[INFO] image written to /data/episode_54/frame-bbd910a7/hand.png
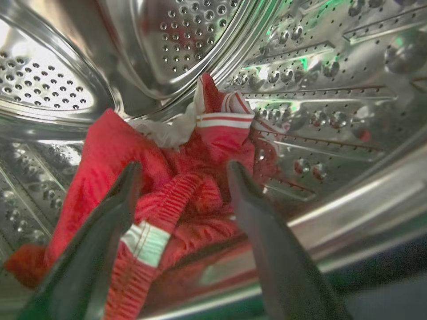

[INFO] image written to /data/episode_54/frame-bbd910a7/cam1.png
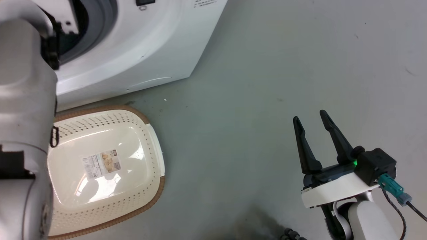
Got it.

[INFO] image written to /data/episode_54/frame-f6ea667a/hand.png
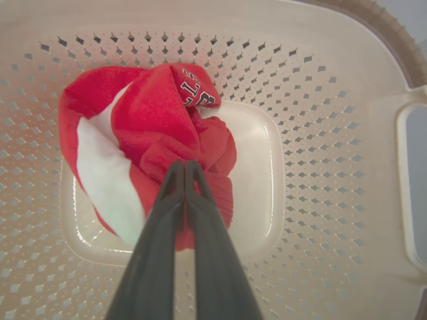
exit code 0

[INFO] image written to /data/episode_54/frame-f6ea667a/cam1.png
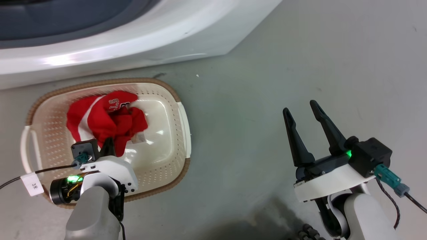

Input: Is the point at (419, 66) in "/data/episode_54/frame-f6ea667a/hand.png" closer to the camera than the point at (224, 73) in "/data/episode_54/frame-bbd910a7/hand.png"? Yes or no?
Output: Yes
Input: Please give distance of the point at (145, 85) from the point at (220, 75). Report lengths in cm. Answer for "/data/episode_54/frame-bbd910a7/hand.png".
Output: 12 cm
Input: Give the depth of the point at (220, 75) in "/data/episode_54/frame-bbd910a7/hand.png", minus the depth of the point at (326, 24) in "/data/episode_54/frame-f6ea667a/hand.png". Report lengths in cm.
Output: 19 cm
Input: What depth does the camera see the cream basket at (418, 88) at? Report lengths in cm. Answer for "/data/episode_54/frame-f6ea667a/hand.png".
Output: 14 cm
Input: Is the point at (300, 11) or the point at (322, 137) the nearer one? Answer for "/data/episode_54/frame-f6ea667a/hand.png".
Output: The point at (300, 11)
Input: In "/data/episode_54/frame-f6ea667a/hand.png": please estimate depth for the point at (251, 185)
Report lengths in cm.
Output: 28 cm
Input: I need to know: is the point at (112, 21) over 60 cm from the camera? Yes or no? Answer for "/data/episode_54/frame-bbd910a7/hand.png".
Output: No
